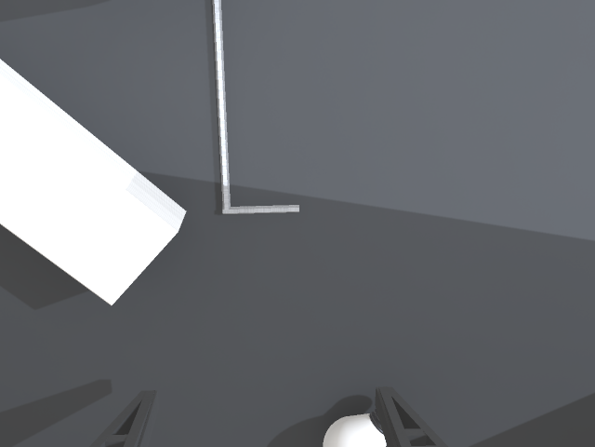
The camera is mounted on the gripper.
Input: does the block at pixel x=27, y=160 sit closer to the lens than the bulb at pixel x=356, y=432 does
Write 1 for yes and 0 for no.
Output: 1
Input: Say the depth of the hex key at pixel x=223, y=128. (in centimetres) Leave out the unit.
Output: 21.6
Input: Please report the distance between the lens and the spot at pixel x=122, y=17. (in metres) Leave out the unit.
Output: 0.204
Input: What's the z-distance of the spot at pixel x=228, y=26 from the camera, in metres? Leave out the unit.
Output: 0.208
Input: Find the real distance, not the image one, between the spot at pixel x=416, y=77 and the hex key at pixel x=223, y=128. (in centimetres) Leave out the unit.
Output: 7.5
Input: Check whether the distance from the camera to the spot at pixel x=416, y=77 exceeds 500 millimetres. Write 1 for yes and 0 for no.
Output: 0
